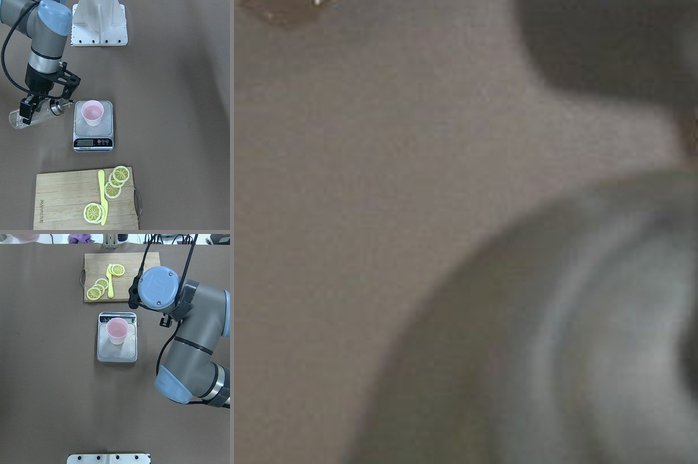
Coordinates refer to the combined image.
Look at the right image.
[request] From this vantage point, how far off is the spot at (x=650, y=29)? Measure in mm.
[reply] 106
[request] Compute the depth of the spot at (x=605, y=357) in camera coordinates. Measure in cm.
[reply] 13.0
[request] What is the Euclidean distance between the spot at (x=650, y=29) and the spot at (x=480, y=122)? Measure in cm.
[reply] 20.0
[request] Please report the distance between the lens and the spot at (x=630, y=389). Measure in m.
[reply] 0.127
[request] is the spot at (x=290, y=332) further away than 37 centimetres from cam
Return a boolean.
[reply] false
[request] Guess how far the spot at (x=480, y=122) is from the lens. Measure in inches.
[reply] 12.0
